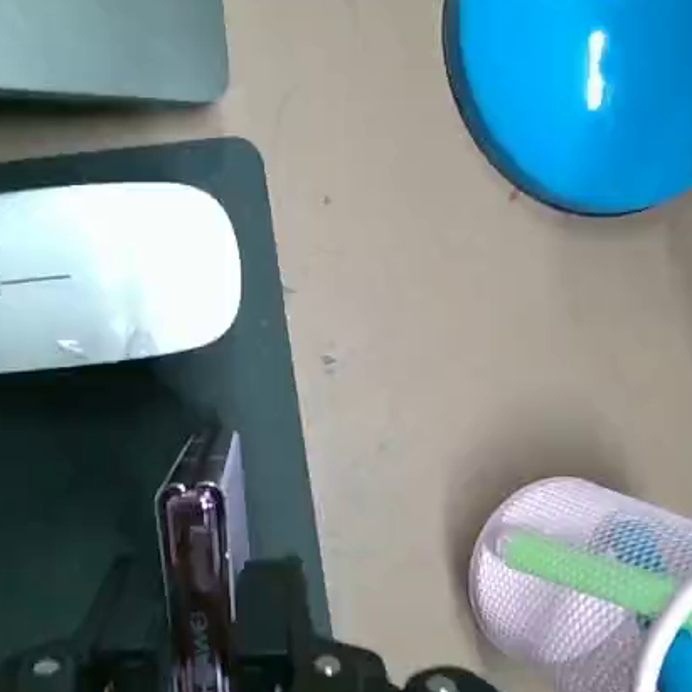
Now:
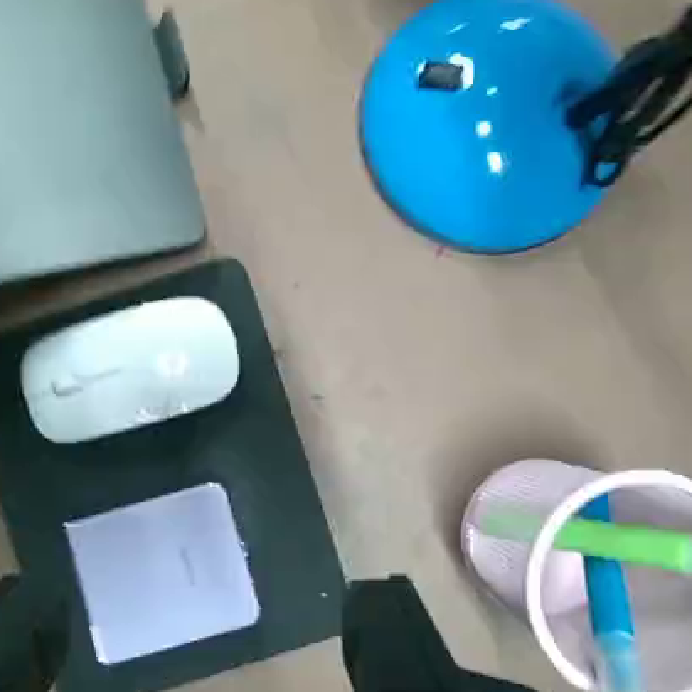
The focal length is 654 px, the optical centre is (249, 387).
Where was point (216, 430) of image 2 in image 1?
[184, 384]
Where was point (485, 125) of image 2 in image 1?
[601, 39]
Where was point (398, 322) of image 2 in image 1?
[446, 279]
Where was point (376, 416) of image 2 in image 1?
[397, 398]
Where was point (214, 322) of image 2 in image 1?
[216, 229]
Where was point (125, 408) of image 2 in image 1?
[64, 335]
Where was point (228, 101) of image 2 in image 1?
out of view
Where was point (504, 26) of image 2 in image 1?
out of view
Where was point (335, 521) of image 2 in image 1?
[323, 526]
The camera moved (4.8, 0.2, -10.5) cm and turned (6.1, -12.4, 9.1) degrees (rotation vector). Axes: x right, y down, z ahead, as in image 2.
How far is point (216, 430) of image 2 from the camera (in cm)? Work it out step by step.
Same point in image 1: (184, 384)
Lens distortion: small
With the camera's turn undone = (184, 384) rotated by (-6.1, 12.4, -9.1) degrees = (332, 453)
Parallax in x = 332 - 216 = 116 px
Pixels from centre = 332 - 249 = 83 px
Depth = (focal length * move right - pixels from centre * move ahead) / parallax = (654 * 4.8 - 83 * (-10.5)) / 116 = (3139.2 - (-871.5)) / 116 = 4010.7 / 116 = 34.6 cm
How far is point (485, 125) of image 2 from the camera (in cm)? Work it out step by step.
Same point in image 1: (601, 39)
Lens distortion: small
With the camera's turn undone = (601, 39) rotated by (-6.1, 12.4, -9.1) degrees = (718, 16)
Parallax in x = 718 - 485 = 233 px
Pixels from centre = 718 - 249 = 469 px
Depth = (focal length * move right - pixels from centre * move ahead) / parallax = (654 * 4.8 - 469 * (-10.5)) / 233 = (3139.2 - (-4924.5)) / 233 = 8063.7 / 233 = 34.6 cm
